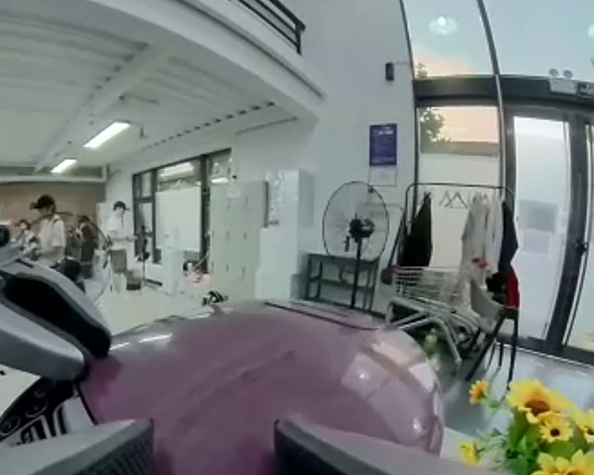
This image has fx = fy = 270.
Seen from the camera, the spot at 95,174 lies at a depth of 504 centimeters.
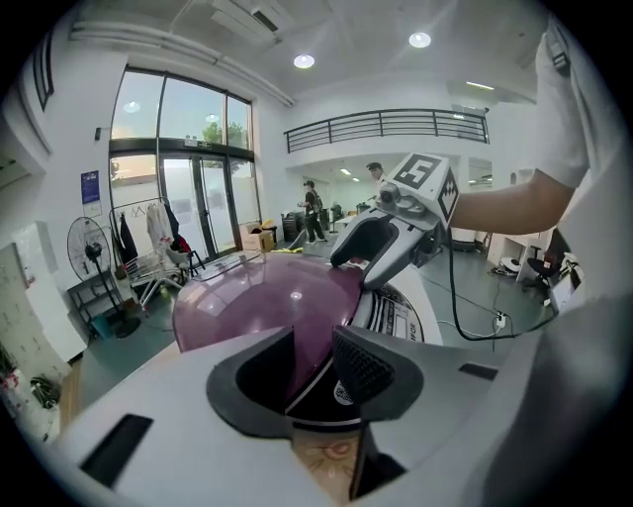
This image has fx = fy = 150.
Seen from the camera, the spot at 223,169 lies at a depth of 301 centimeters.
